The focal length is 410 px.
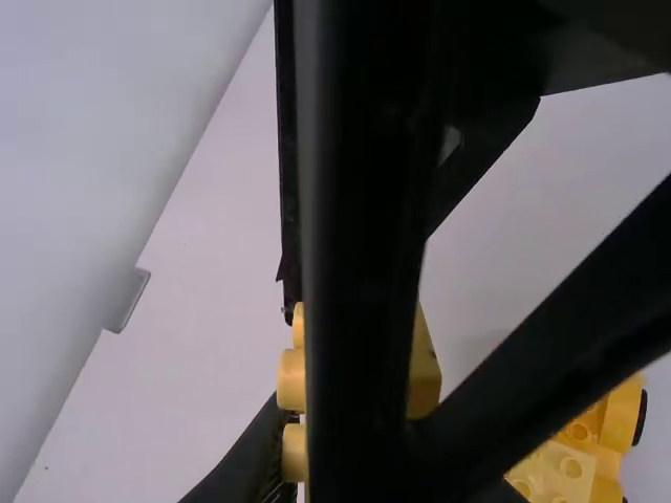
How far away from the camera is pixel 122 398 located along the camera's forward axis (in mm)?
350

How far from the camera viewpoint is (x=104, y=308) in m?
0.422

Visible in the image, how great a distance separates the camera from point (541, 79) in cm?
8.8

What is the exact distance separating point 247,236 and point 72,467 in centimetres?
24.4

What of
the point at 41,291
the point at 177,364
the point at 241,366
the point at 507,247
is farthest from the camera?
the point at 41,291

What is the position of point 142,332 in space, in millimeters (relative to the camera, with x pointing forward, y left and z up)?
(374, 186, -71)

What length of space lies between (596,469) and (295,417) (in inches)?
6.55

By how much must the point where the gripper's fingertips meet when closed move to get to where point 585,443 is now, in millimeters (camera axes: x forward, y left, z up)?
(89, -109, -51)

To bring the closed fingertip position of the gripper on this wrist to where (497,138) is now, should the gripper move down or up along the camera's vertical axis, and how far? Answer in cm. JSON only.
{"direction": "up", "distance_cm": 6.4}

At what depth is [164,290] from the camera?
38.4 centimetres

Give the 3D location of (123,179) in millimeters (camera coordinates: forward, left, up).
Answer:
(418, 228, 78)

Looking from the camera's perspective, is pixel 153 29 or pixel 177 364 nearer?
pixel 177 364

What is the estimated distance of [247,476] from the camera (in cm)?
5.6

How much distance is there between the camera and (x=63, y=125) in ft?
1.201

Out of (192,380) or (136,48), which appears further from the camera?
(136,48)

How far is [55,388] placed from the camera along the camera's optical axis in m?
0.395

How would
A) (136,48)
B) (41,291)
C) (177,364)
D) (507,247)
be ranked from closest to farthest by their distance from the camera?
(507,247) → (177,364) → (41,291) → (136,48)

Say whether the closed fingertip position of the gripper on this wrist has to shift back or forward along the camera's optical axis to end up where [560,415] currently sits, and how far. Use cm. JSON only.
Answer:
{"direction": "back", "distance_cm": 5.0}

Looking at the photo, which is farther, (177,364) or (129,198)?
(129,198)

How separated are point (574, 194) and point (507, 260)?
5.9 centimetres

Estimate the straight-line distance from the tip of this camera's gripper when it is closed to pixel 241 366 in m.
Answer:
0.234

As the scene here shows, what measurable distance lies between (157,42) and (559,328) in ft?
1.624

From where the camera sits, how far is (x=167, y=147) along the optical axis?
45.3 centimetres

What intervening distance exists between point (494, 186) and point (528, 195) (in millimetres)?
24

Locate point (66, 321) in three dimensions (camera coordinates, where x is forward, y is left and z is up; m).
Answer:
(0.394, 0.270, -0.064)

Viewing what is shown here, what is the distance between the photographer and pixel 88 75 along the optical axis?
376 mm

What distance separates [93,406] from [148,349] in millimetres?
71
